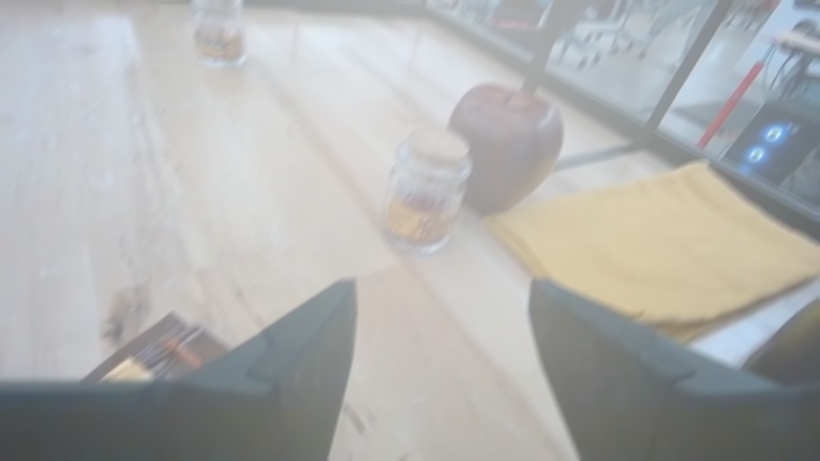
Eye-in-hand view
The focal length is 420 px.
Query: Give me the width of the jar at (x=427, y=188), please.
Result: 0.039 m
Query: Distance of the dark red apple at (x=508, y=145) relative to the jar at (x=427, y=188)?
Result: 0.055 m
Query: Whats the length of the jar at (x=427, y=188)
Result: 0.066 m
